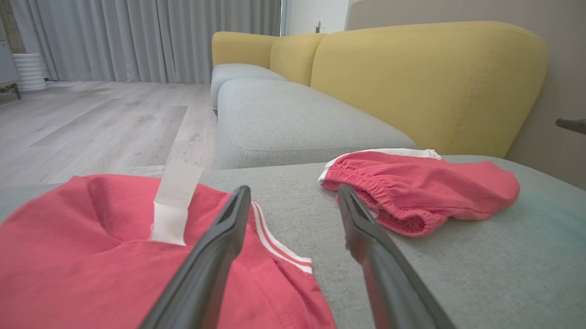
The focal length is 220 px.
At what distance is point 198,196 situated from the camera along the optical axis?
0.179m

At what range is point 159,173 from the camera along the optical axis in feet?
3.214

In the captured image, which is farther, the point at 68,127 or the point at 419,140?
the point at 68,127

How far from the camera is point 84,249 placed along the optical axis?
0.440 ft

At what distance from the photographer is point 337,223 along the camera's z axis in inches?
8.84

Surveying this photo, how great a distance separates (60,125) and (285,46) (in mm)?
1733

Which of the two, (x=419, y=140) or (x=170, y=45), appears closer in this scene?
(x=419, y=140)

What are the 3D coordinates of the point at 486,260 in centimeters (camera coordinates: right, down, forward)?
(17.7, 7.8, 19.8)

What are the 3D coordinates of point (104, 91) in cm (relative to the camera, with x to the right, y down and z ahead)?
(-198.6, -88.1, 226.9)

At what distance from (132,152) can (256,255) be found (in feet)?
4.209

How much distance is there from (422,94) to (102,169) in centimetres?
129.7

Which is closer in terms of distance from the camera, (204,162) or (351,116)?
(351,116)

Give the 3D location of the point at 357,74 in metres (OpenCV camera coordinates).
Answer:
(0.291, -0.456, 1.002)

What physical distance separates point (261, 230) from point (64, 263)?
4.94 inches

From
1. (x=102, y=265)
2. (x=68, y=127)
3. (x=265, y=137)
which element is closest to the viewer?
(x=102, y=265)

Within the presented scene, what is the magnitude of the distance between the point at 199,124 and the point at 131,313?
165.8cm

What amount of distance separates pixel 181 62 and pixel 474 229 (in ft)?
11.668

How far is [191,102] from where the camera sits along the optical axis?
2147 millimetres

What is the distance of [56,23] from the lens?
2335 millimetres

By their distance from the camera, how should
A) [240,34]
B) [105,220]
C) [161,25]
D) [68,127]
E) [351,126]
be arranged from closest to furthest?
1. [105,220]
2. [351,126]
3. [68,127]
4. [240,34]
5. [161,25]

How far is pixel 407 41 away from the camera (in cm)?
74.9

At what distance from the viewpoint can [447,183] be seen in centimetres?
23.9

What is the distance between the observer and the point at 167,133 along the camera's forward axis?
4.606 ft
